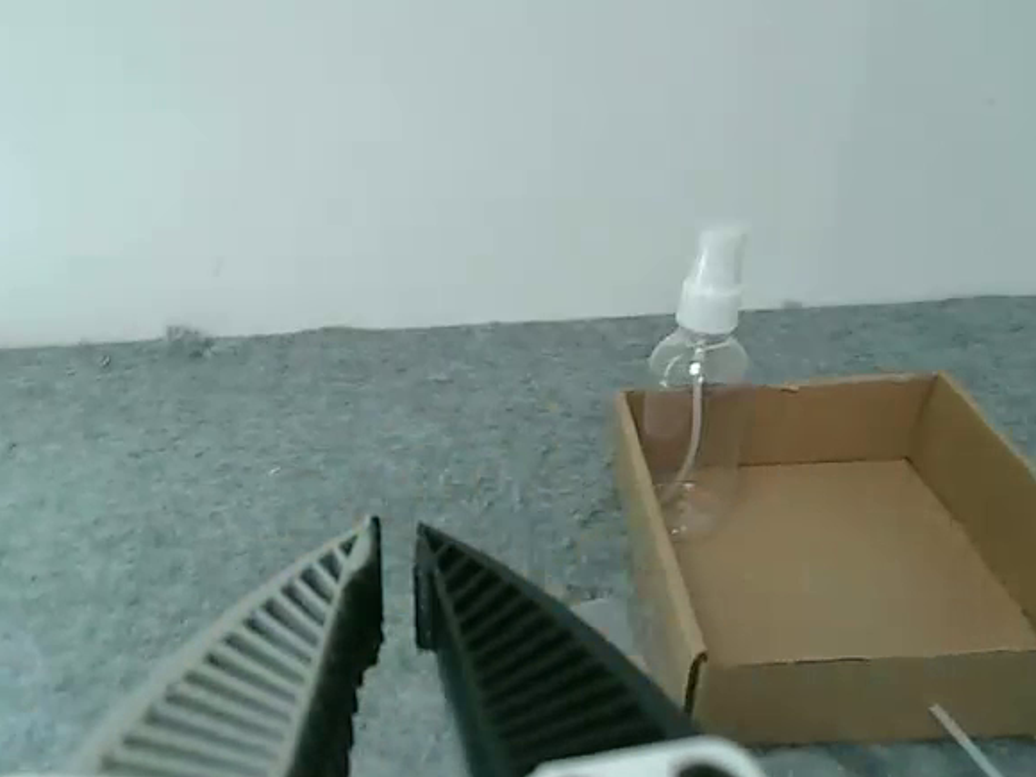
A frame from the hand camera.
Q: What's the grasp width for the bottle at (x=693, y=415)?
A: 3.8 centimeters.
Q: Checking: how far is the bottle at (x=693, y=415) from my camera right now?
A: 34.0 centimeters.
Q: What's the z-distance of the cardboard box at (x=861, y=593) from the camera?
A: 34.1 centimeters.
